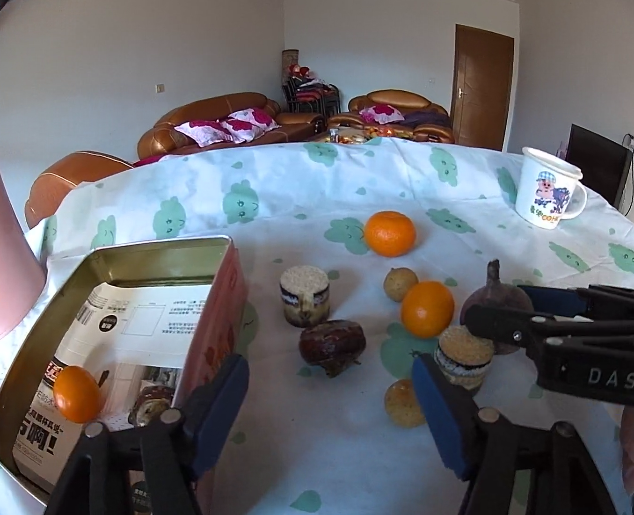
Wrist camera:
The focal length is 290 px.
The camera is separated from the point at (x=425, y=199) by 35.8 cm.
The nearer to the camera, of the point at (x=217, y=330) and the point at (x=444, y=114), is the point at (x=217, y=330).
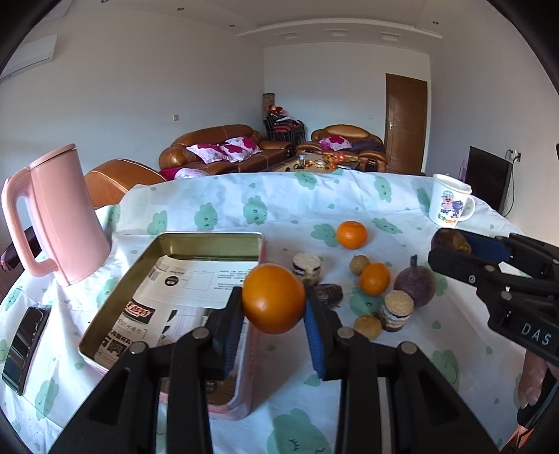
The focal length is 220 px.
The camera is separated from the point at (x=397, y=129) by 325.0 cm.
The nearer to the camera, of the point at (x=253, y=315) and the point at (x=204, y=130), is the point at (x=253, y=315).
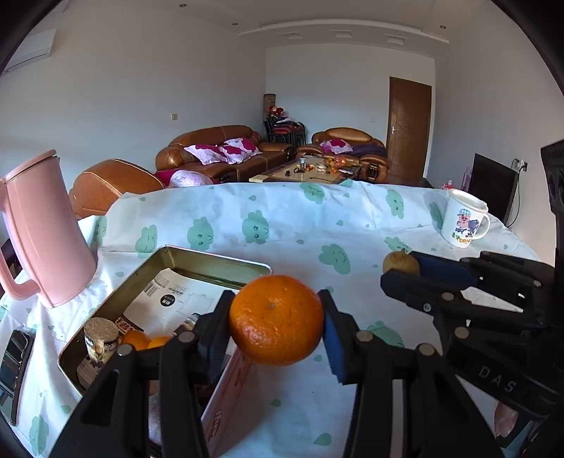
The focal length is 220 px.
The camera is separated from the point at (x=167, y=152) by 212.3 cm.
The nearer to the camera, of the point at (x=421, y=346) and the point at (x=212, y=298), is the point at (x=421, y=346).
